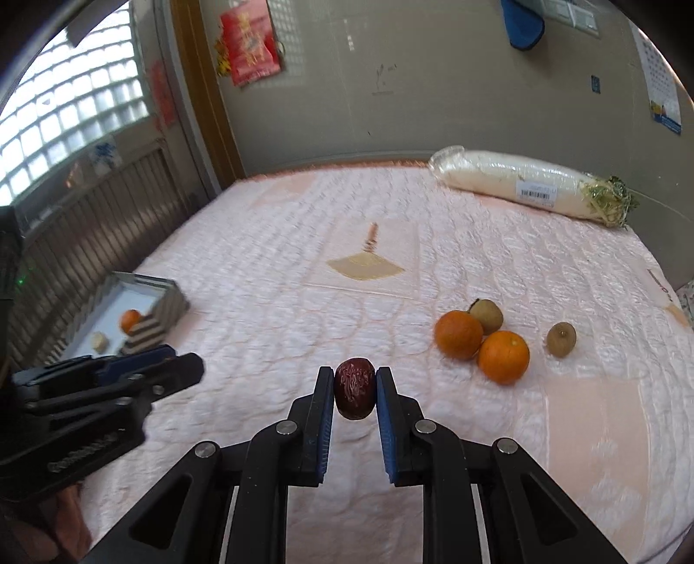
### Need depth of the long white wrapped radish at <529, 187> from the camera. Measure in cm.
It's 26.7 cm away.

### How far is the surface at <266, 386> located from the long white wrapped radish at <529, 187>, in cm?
Best guess: 37.8 cm.

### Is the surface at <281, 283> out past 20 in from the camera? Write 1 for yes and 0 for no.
0

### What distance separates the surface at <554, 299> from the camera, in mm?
It's 185 mm away.

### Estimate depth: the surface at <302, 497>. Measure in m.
About 0.121 m.

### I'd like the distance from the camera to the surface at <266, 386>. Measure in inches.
Looks like 7.0 in.

